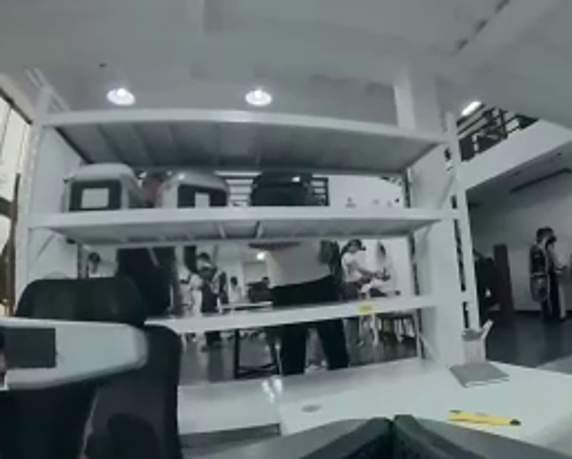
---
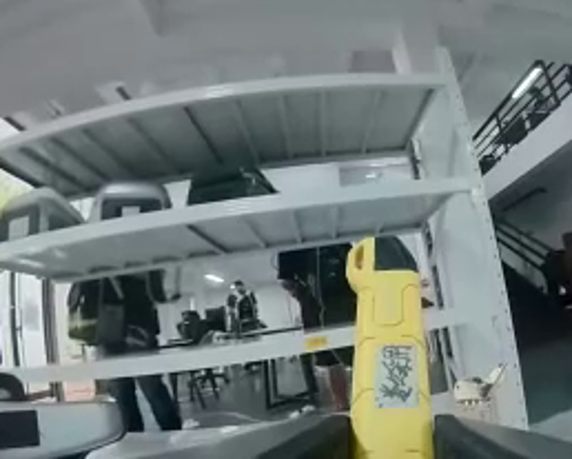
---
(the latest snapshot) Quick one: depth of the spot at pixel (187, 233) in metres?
1.27 meters

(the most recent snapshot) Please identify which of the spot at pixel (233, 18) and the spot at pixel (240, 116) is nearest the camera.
the spot at pixel (240, 116)

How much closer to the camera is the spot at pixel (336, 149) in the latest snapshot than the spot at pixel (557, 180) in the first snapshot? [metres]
2.51 meters

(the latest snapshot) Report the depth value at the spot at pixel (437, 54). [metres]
1.16 meters

